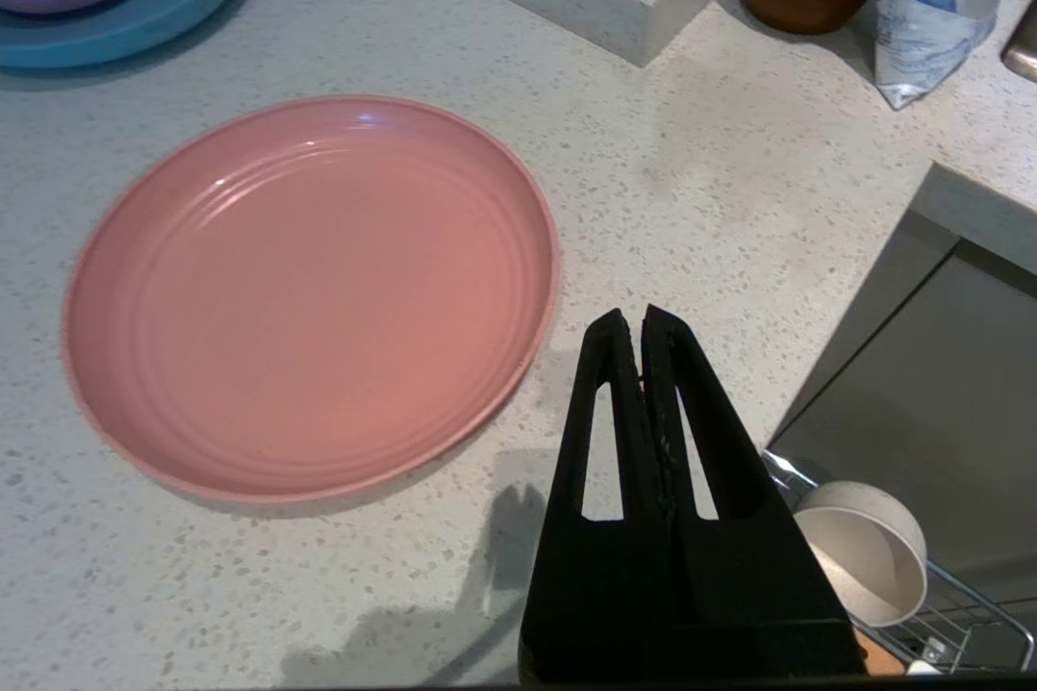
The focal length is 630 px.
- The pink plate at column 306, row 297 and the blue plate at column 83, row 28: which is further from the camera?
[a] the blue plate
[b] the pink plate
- [a]
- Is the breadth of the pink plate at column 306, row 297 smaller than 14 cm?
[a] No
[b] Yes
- [a]
